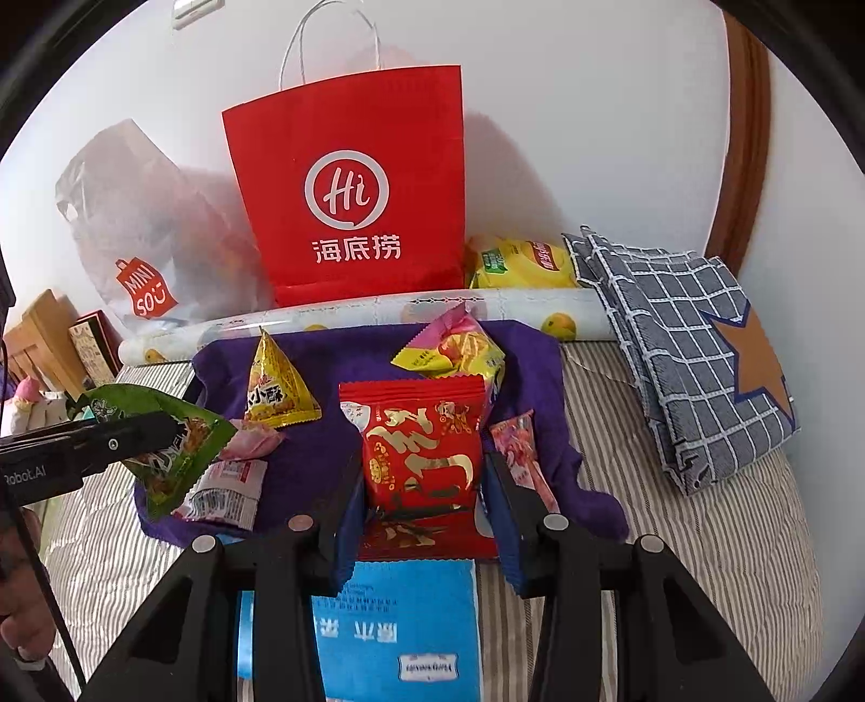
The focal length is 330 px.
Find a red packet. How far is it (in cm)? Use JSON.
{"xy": [425, 453], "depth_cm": 10.5}
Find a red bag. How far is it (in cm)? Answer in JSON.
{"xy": [352, 199], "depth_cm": 28.1}
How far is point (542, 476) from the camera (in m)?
0.18
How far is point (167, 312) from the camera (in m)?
0.32
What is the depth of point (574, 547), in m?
0.07
